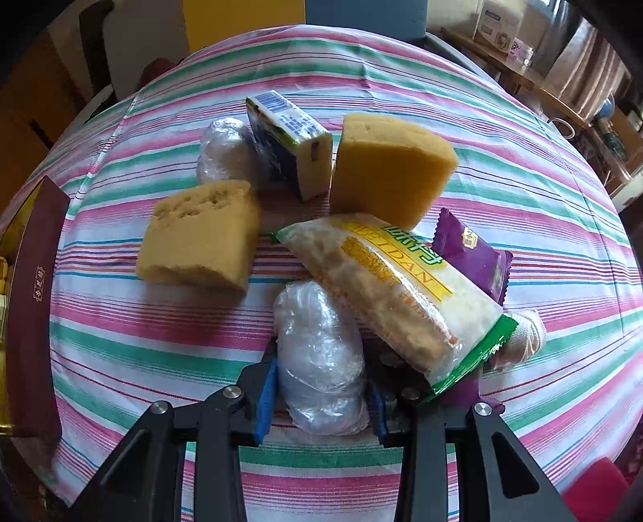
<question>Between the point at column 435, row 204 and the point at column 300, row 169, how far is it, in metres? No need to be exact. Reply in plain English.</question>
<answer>From the point at column 300, row 169 to the point at column 435, row 204 it is 0.10 metres.</answer>
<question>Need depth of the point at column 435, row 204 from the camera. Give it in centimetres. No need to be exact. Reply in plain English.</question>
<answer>The point at column 435, row 204 is at a depth of 16 centimetres.</answer>
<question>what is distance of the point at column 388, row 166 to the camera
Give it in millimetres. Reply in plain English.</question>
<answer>The point at column 388, row 166 has a depth from the camera of 103 millimetres.</answer>
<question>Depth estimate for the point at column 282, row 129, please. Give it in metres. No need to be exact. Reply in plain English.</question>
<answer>The camera is separated from the point at column 282, row 129 by 0.12 metres.</answer>
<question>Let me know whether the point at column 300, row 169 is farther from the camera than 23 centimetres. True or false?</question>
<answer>false</answer>
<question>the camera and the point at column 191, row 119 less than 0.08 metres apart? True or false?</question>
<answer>false</answer>
